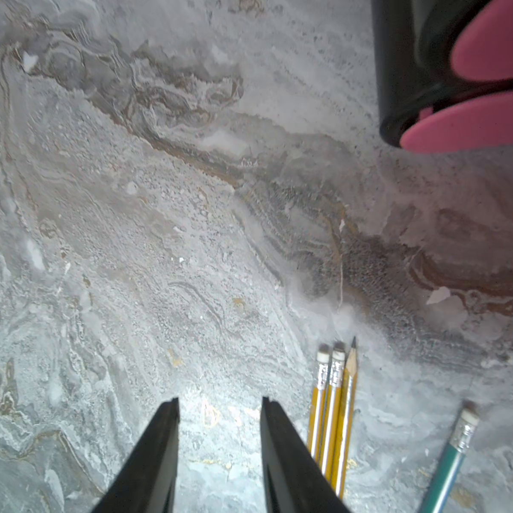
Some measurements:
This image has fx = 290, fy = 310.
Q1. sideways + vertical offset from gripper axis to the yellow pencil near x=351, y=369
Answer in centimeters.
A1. right 7.4 centimeters / down 4.3 centimeters

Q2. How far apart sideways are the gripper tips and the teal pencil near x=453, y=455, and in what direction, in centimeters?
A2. right 12.1 centimeters

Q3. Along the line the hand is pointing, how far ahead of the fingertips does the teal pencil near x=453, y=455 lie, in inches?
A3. about 1.1 inches

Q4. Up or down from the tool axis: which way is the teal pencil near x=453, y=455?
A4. down

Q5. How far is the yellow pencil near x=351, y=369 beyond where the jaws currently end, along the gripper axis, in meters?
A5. about 0.059 meters

